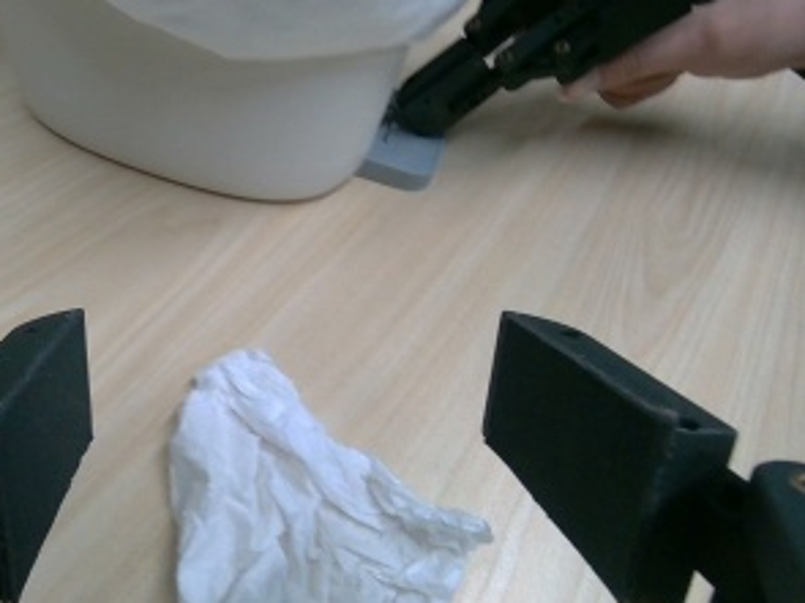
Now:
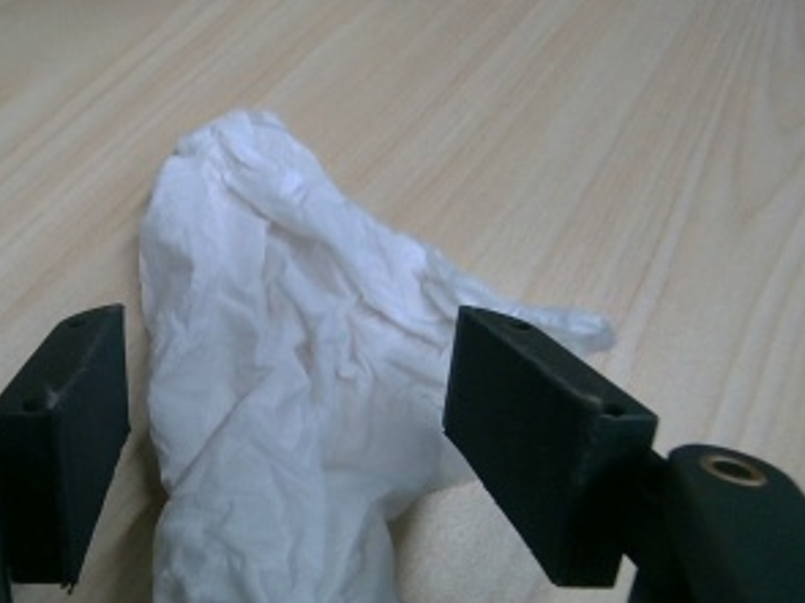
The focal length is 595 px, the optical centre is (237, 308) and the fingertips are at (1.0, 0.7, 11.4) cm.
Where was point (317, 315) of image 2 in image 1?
[293, 513]
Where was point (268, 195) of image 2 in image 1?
[260, 419]
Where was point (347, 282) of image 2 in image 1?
[315, 486]
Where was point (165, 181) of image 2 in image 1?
[188, 411]
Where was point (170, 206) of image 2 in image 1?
[192, 431]
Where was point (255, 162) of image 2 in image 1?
[250, 392]
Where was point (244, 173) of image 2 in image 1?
[242, 400]
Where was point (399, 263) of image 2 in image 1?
[351, 470]
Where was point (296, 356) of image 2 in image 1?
[278, 543]
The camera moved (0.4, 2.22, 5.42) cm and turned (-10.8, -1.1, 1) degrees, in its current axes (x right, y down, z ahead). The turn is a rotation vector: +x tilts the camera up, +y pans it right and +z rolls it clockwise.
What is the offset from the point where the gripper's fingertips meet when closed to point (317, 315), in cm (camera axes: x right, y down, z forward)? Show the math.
Same point in image 1: (293, 513)
Lens distortion: small
Corrected for the turn = (293, 513) rotated by (10.8, 1.1, -1) degrees = (304, 393)
Disparity in y = 393 − 315 = 78 px
Pixels from centre = 393 − 308 = 85 px
Depth = (focal length × move down − pixels from centre × move ahead) / disparity = (595 × 2.22 − 85 × 5.42) / 78 = (1320.9 − 460.7) / 78 = 860.2 / 78 = 11.0 cm
Right of the camera = (x − centre x) × depth / focal length = (317 − 237) × 11.0 / 595 = 1.5 cm
Down from the camera = (y − centre y) × depth / focal length = (315 − 308) × 11.0 / 595 = 0.1 cm
From the fingertips = (right, down, depth) − fingertips = (1.5, 0.1, 11.0) − (1.0, 0.7, 11.4) = (0.5, -0.6, -0.4) cm
Is that point where the fingertips would close? yes
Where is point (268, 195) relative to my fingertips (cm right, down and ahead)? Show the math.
Same point in image 1: (260, 419)
Lens distortion: small
Corrected for the turn = (260, 419) rotated by (10.8, 1.1, -1) degrees = (272, 305)
Disparity in y = 305 − 195 = 110 px
Pixels from centre = 305 − 308 = -3 px
Depth = (focal length × move down − pixels from centre × move ahead) / disparity = (595 × 2.22 − (-3) × 5.42) / 110 = (1320.9 − (-16.26)) / 110 = 1337.16 / 110 = 12.2 cm
Right of the camera = (x − centre x) × depth / focal length = (268 − 237) × 12.2 / 595 = 0.6 cm
Down from the camera = (y − centre y) × depth / focal length = (195 − 308) × 12.2 / 595 = -2.3 cm
From the fingertips = (right, down, depth) − fingertips = (0.6, -2.3, 12.2) − (1.0, 0.7, 11.4) = (-0.4, -3.0, 0.8) cm
Is that point where the fingertips would close? no
